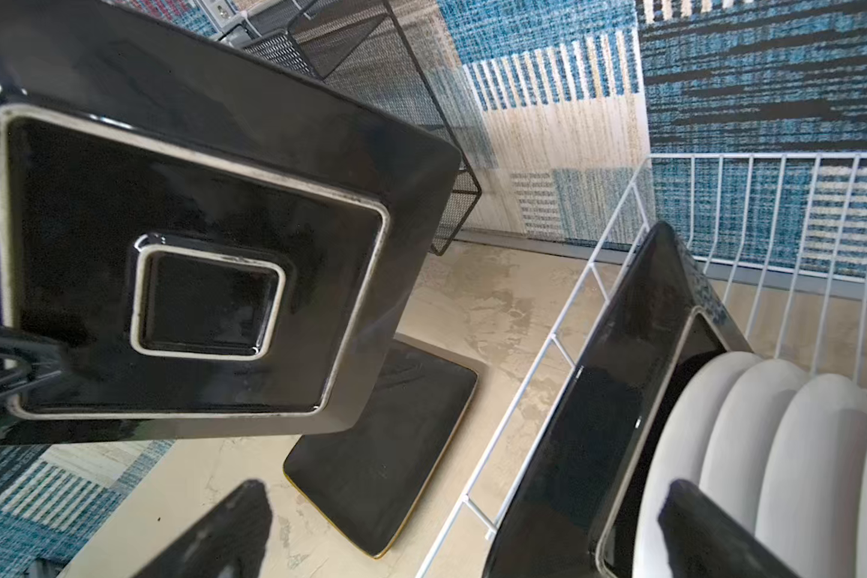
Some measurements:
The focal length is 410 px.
The separation between the fingertips and the plate at pixel column 810, row 487 measures 16.5 cm.
